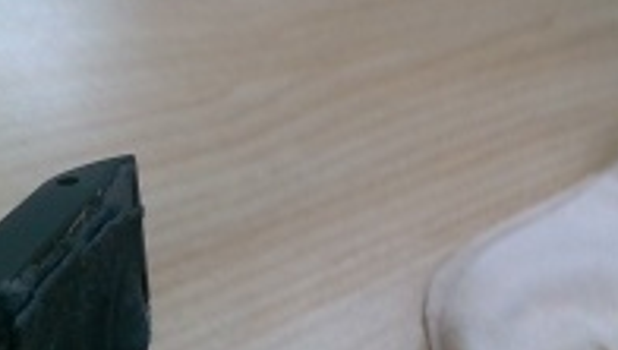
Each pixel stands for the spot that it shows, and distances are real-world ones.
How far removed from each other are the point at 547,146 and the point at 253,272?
0.116 metres

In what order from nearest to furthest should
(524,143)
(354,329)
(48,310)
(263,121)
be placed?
(48,310) < (354,329) < (263,121) < (524,143)

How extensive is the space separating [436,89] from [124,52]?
10.2cm

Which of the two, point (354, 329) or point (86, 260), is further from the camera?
point (354, 329)

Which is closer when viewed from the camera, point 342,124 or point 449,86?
point 342,124

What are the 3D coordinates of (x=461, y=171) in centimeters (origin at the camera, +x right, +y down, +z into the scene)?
(4.7, -0.1, 20.6)

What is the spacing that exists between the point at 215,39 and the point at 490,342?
0.128 metres

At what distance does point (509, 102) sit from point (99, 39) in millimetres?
138

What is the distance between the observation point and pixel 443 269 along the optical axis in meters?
0.177

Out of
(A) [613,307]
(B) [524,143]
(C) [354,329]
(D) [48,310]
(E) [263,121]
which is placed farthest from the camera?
(B) [524,143]

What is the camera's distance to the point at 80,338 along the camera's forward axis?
0.080 m

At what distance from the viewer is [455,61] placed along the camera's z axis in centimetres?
25.0

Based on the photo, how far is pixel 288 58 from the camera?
0.744ft

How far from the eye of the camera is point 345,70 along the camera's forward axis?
0.753 ft

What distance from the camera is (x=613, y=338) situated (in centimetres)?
17.2

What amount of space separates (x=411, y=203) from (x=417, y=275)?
26mm

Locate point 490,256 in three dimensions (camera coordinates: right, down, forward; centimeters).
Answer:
(4.9, 2.2, 18.3)

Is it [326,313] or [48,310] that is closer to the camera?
[48,310]

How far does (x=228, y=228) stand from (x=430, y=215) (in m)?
0.057

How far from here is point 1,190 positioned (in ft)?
0.537

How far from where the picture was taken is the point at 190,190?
17.7cm

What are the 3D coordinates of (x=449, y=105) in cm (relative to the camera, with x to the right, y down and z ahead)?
(4.7, -2.3, 22.9)

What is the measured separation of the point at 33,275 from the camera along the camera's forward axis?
71mm
